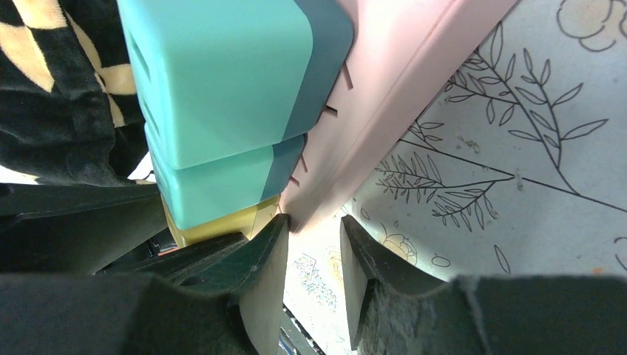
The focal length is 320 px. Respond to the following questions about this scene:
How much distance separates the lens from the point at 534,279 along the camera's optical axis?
33 mm

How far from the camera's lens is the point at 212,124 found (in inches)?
2.91

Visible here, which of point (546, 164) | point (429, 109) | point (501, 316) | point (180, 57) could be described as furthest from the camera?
point (429, 109)

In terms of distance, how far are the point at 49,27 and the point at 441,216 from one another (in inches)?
15.25

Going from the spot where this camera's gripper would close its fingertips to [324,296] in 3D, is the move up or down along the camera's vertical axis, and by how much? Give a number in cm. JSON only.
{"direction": "down", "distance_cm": 6.0}

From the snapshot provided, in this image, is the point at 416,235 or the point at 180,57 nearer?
the point at 180,57

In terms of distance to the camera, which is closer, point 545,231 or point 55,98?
point 545,231

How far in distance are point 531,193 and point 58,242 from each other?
16.0cm

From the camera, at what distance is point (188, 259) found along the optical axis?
128mm

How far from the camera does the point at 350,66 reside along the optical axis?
81 mm

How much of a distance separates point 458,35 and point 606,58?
0.029 meters

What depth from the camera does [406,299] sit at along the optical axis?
0.142ft

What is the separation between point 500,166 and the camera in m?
0.088

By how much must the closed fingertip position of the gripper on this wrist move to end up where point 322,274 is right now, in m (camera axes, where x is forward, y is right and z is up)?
(0.059, 0.004, -0.042)

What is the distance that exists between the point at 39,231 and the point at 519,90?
15.5 cm

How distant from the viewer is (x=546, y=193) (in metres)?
0.081

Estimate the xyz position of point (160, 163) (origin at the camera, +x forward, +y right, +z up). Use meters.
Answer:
(0.096, -0.047, 0.005)

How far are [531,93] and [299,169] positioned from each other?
76 millimetres

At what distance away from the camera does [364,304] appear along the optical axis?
0.245ft

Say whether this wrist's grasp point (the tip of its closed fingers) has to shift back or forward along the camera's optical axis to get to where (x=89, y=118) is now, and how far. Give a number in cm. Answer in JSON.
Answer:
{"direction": "forward", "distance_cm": 19.3}

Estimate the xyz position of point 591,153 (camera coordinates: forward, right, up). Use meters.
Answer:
(0.071, 0.061, 0.006)

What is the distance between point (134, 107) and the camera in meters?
0.381

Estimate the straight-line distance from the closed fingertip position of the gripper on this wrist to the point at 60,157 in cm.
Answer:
33.9

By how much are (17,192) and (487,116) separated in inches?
5.97

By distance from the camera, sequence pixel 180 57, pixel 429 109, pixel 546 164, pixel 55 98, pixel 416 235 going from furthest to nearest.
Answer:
pixel 55 98 > pixel 416 235 > pixel 429 109 > pixel 546 164 > pixel 180 57

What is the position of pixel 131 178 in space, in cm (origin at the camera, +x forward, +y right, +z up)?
(37.4, -21.9, 0.3)

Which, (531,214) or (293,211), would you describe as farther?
(293,211)
